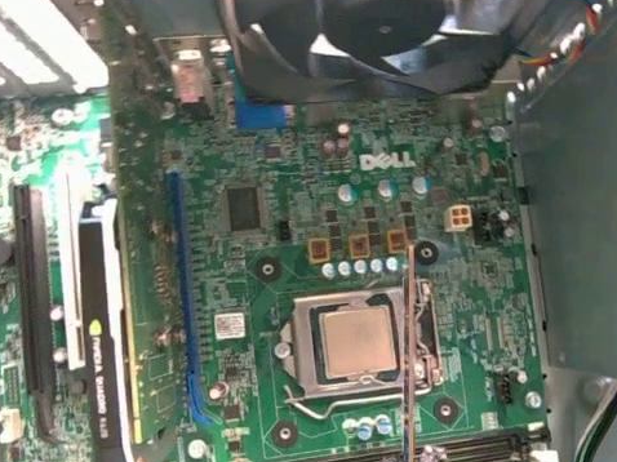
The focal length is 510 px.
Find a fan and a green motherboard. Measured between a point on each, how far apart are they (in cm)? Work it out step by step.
Fan: pixel (320, 32), depth ~ 16.1 cm
Green motherboard: pixel (260, 240), depth ~ 23.7 cm
Gap across the image ~ 7.0 cm
Depth gap = 23.7 - 16.1 = 7.6 cm
Straight-line distance = sqrt(gap across the image**2 + depth gap**2) = sqrt(7.0**2 + 7.6**2) = 10.3 cm
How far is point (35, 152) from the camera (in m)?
0.227
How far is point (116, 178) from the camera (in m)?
0.161
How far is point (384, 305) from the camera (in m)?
0.237
